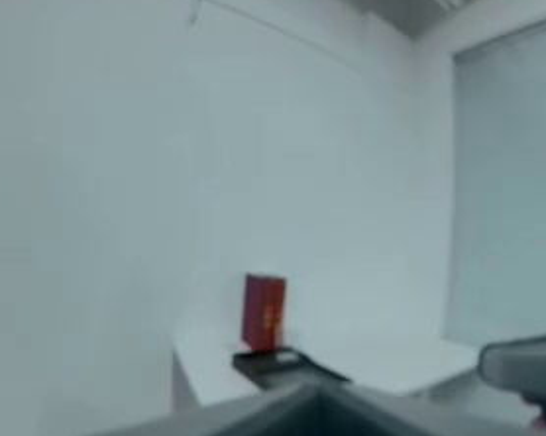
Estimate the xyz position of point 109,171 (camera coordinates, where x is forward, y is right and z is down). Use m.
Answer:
(0.948, -0.548, -0.158)

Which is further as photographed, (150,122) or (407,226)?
(407,226)

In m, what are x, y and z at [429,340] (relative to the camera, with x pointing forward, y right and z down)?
(1.216, 0.735, 0.586)

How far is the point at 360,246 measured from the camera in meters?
1.40

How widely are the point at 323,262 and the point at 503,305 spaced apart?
846mm

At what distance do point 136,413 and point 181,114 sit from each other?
1.10m

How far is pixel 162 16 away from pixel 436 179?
149.6 centimetres

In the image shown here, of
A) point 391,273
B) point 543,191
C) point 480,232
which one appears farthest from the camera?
point 391,273

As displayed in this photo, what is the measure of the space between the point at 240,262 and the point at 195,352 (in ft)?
1.22

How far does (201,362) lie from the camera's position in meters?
0.85

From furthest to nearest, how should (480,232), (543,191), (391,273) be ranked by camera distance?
1. (391,273)
2. (480,232)
3. (543,191)

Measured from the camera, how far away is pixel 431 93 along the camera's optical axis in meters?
1.55

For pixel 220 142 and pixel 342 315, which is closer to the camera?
pixel 220 142

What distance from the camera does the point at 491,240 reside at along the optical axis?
113.6 centimetres

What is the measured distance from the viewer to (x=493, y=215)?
114.7 centimetres

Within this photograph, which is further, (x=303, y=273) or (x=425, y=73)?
(x=425, y=73)

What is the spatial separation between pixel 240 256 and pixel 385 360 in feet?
2.21

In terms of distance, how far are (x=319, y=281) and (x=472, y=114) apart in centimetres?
117.8

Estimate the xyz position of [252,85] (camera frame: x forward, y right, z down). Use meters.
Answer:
(1.196, -0.094, -0.551)

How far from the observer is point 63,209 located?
0.88 meters

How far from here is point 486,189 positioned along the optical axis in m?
1.20

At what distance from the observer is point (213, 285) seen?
3.555 feet

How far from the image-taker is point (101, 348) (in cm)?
89.5
